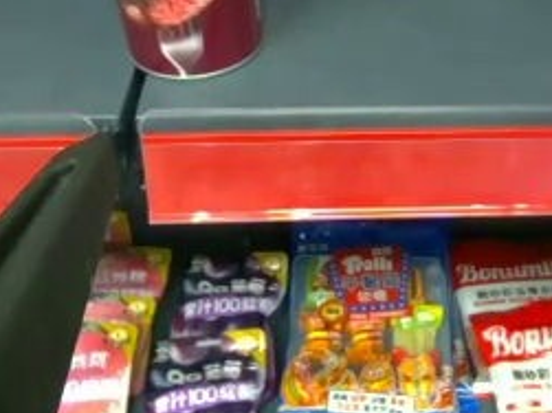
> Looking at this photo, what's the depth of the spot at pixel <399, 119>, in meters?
around 0.302 meters
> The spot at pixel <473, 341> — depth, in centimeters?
around 66.9 centimeters
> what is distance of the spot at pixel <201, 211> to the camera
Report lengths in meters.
around 0.317 meters
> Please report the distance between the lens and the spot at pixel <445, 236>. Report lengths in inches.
around 29.5 inches
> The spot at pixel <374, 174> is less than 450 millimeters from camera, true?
yes
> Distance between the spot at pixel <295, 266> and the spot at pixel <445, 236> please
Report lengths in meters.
around 0.162 meters
